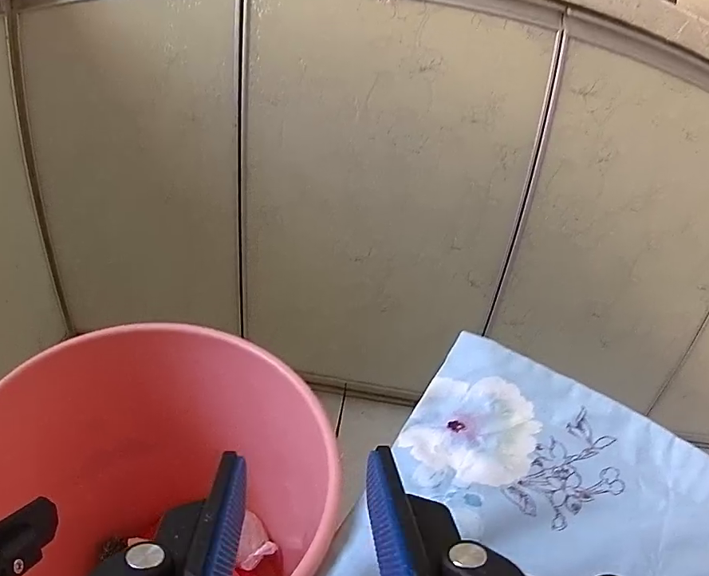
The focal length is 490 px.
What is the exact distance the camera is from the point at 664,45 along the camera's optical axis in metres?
0.48

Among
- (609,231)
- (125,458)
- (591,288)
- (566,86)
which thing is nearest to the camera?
(125,458)

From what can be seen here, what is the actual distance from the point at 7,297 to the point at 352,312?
1.905 ft

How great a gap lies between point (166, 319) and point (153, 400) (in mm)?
543

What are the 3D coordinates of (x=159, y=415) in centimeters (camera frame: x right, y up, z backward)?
(-14.4, -9.3, -33.4)

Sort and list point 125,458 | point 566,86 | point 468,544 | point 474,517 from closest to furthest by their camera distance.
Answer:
point 468,544 < point 474,517 < point 125,458 < point 566,86

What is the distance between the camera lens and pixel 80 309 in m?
0.85

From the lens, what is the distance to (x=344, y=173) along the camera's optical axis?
2.139 feet

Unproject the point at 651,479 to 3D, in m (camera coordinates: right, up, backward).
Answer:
(0.190, -0.112, -0.251)

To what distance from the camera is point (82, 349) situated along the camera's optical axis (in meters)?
0.29

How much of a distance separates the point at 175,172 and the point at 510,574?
0.70m

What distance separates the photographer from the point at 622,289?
689 millimetres

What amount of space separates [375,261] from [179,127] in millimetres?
342

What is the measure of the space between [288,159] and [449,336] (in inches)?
14.64

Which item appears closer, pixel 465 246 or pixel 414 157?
pixel 414 157

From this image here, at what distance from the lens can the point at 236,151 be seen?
0.65 meters

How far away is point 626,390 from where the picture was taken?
79.8cm

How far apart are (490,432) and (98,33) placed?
683 millimetres

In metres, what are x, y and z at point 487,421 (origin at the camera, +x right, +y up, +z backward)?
(0.080, -0.077, -0.275)

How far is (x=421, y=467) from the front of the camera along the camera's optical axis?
0.804 ft

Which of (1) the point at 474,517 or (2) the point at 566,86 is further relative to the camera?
(2) the point at 566,86

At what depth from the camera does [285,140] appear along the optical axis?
24.97 inches
